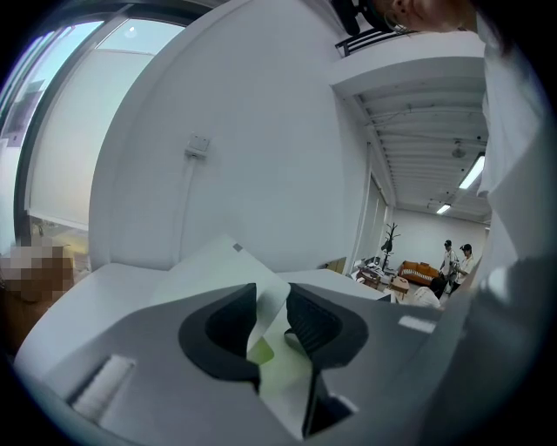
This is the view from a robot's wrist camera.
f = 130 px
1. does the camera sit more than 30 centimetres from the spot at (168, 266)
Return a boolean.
true
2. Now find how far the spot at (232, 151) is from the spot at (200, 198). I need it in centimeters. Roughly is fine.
25 centimetres
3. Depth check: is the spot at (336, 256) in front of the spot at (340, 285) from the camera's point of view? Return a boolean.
false
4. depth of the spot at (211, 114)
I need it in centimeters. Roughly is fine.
44 centimetres
